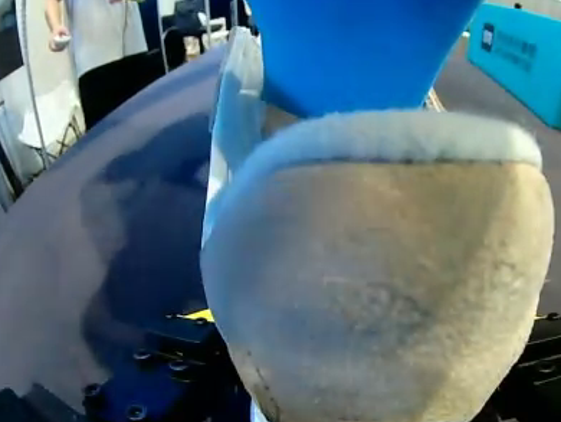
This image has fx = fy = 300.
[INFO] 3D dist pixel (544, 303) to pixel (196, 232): 21.3 cm.
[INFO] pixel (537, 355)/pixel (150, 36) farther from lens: Pixel (150, 36).
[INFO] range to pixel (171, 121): 34.9 cm.
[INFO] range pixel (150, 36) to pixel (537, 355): 332.3 cm.
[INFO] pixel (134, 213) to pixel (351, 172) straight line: 21.6 cm.
